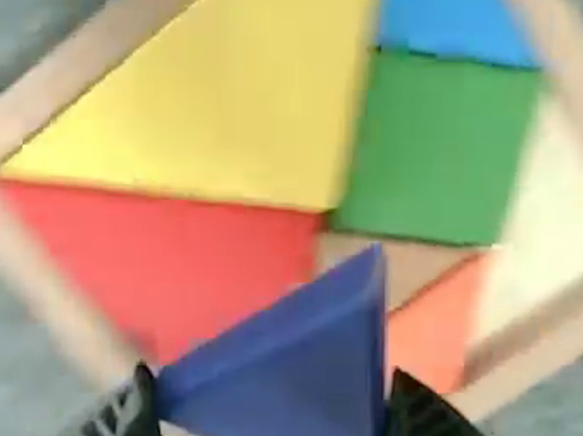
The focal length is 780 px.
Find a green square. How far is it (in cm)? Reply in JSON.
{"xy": [440, 137], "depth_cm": 16.4}
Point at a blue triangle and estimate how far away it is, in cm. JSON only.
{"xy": [445, 9], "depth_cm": 15.5}
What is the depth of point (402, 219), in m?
0.170
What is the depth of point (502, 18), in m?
0.156
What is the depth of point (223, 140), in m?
0.162
